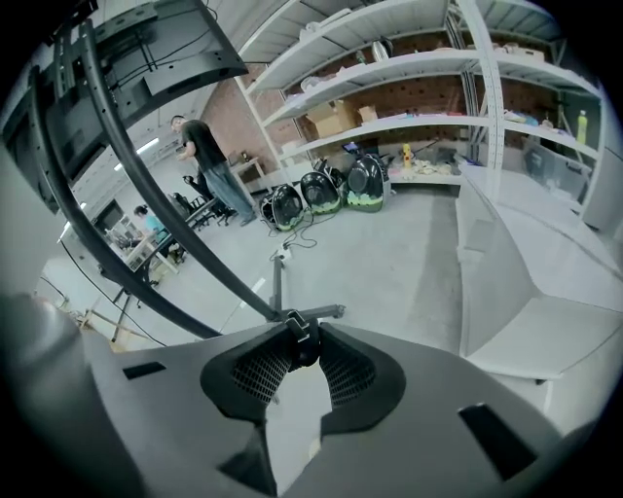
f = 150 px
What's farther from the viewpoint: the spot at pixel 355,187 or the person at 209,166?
the person at 209,166
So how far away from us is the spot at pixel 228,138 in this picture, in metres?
2.612 metres
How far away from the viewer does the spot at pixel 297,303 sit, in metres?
0.787 metres
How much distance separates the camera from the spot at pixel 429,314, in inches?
18.8 inches
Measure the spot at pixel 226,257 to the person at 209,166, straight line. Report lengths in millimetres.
1145 millimetres
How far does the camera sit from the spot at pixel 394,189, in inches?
49.9 inches
